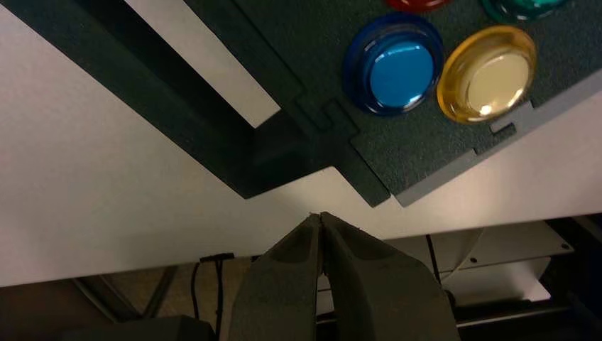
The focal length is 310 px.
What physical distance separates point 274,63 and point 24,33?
0.16 metres

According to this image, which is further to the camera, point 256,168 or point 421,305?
point 256,168

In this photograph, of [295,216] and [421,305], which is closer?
[421,305]

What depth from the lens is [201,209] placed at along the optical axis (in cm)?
24.5

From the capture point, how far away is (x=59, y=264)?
0.866 feet

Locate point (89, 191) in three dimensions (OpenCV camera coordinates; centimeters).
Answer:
(-15.5, 1.4, 22.4)

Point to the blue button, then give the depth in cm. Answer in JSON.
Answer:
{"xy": [401, 69], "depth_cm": 9.7}

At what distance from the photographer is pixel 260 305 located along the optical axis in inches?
2.74

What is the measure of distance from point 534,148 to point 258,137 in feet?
0.76

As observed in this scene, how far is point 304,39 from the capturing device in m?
0.10

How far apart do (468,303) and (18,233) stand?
2.002ft

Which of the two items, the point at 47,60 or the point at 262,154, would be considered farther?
the point at 47,60

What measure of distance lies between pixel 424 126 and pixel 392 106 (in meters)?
0.02

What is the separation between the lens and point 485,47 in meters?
0.10

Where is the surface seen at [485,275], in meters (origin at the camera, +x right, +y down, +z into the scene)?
(0.293, 0.163, 0.484)

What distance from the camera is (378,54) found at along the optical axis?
94mm

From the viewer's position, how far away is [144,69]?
0.09m

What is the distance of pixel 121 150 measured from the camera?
20.8cm
